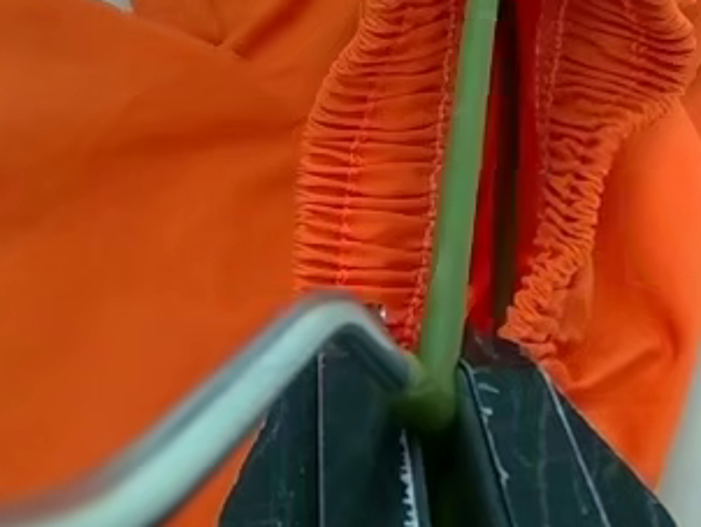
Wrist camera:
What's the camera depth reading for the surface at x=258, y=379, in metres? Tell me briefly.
0.08 m or so.
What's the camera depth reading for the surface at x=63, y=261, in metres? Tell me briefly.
0.24 m or so.
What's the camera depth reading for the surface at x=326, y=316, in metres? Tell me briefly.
0.08 m or so.
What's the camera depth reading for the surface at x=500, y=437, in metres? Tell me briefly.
0.07 m or so.
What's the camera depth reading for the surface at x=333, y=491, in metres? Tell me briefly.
0.07 m or so.
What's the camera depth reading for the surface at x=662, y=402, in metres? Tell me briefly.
0.19 m or so.
